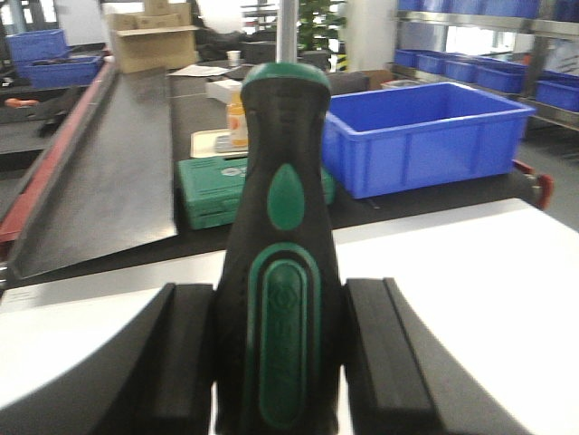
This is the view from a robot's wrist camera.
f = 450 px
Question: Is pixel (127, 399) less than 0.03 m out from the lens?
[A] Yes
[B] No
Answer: B

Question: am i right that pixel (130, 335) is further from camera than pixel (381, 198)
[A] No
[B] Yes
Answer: A

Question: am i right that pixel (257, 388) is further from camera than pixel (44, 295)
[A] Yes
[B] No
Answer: B

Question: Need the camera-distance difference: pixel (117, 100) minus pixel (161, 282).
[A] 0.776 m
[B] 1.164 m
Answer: B

